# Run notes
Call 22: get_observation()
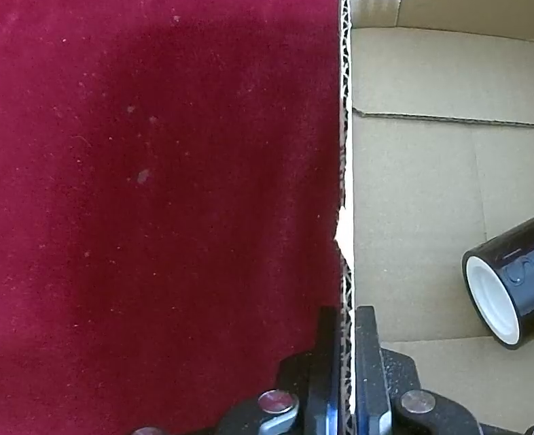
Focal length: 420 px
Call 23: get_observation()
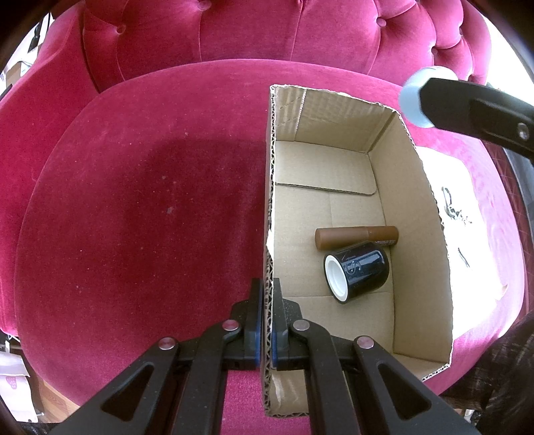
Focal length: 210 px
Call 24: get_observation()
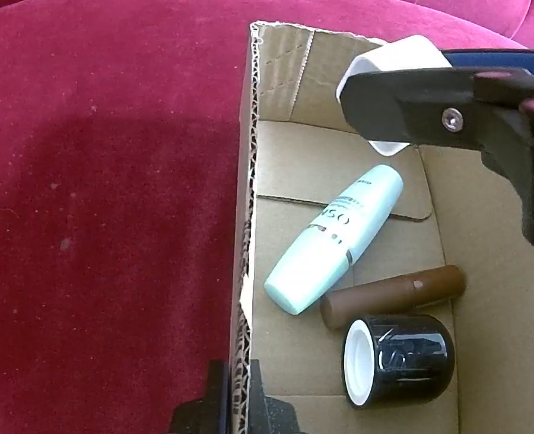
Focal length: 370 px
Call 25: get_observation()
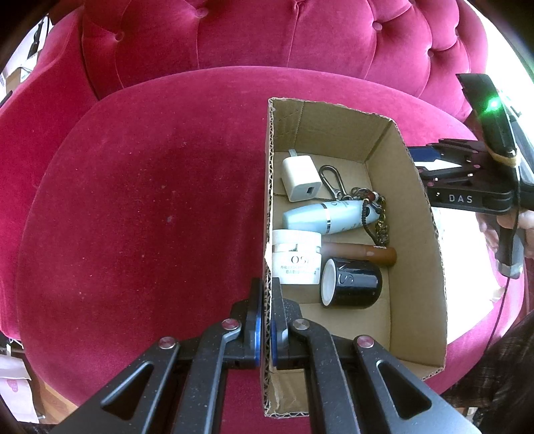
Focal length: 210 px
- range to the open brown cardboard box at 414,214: 13 centimetres
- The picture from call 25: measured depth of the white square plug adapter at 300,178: 16 centimetres
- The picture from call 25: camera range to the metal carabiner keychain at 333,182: 19 centimetres
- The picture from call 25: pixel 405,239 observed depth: 14 centimetres
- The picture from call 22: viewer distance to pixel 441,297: 14 centimetres
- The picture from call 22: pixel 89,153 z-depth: 18 centimetres
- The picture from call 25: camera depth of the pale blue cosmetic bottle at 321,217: 15 centimetres
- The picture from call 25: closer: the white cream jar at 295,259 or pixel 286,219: The white cream jar at 295,259
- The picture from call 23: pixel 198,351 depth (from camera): 6 centimetres
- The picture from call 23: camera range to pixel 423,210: 12 centimetres
